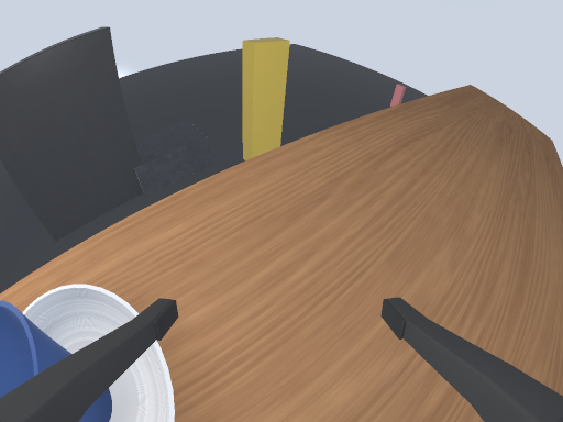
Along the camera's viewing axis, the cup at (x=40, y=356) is fifty-eight millimetres out.
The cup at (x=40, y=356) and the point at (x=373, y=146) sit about three hundred ninety-three millimetres from each other.
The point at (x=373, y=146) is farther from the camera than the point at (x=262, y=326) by one hundred seventy-three millimetres.
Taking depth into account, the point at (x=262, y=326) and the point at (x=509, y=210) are three hundred eighty-five millimetres apart.
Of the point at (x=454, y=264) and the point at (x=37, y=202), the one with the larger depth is the point at (x=37, y=202).
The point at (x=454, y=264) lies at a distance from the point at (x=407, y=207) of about eighty-three millimetres.
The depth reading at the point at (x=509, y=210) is two hundred seventy-eight millimetres.
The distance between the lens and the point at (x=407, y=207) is two hundred sixty millimetres.
